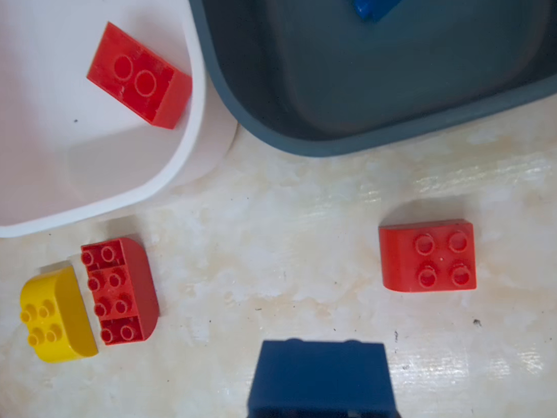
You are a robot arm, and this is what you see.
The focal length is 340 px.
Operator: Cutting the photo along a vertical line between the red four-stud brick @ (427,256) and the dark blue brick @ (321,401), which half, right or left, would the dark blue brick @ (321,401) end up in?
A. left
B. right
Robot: A
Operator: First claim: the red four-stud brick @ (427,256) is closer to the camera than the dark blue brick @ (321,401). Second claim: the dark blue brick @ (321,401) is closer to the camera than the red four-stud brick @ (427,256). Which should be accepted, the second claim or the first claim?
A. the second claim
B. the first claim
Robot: A
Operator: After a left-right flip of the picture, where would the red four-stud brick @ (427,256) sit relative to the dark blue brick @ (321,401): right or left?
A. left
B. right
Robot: A
